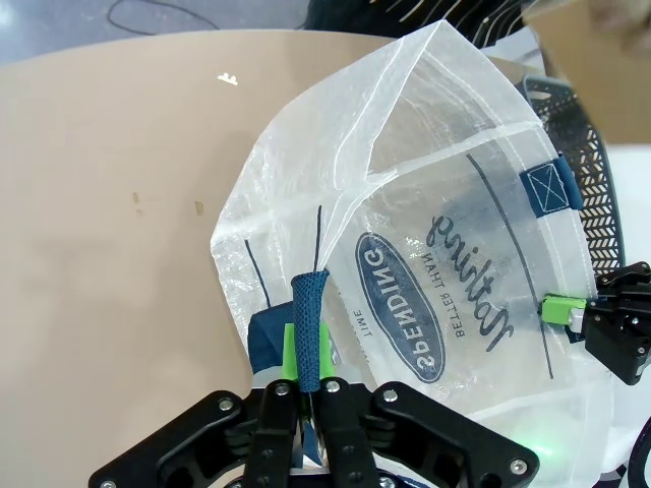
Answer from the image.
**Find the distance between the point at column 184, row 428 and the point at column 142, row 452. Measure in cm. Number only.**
1.4

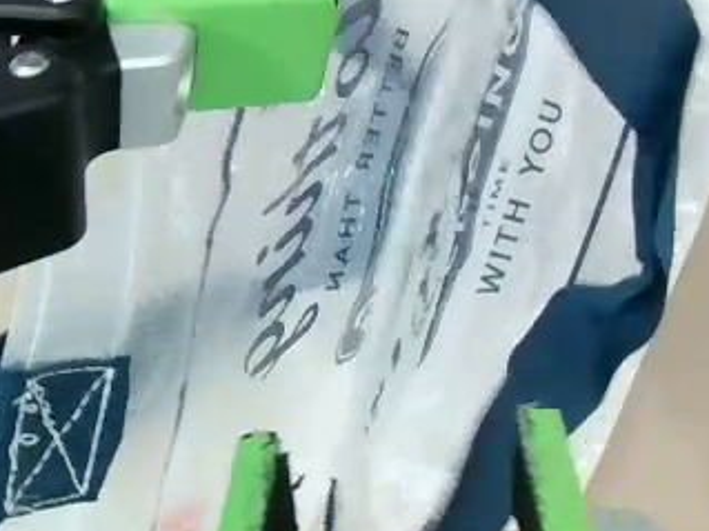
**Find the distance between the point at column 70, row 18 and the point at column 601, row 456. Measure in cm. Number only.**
28.2

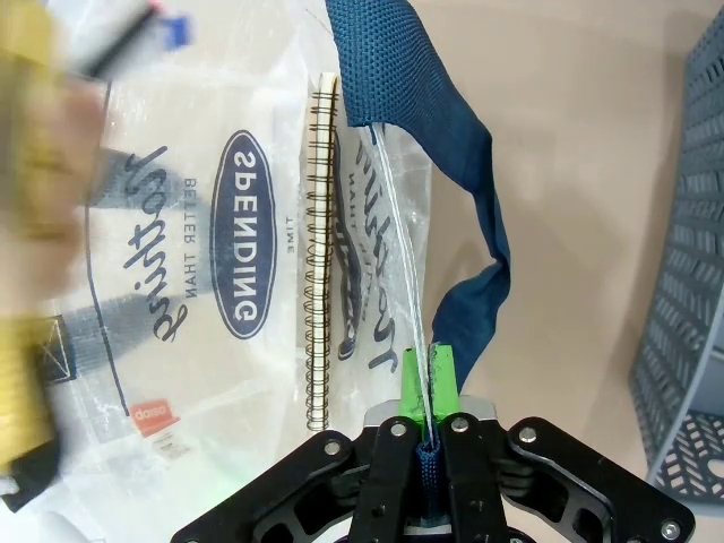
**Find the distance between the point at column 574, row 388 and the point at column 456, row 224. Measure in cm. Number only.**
16.3

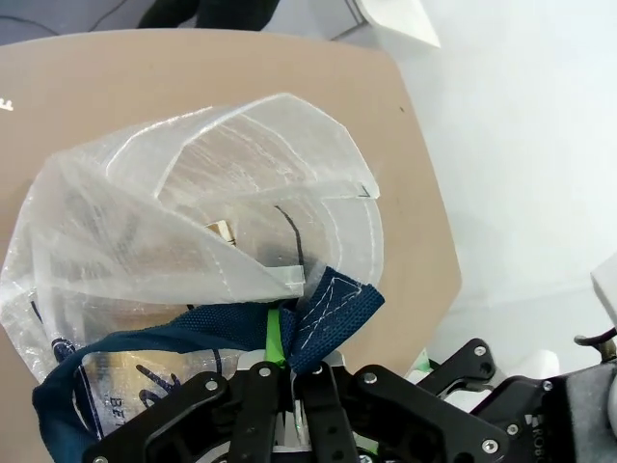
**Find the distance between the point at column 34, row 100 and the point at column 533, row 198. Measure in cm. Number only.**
136.2

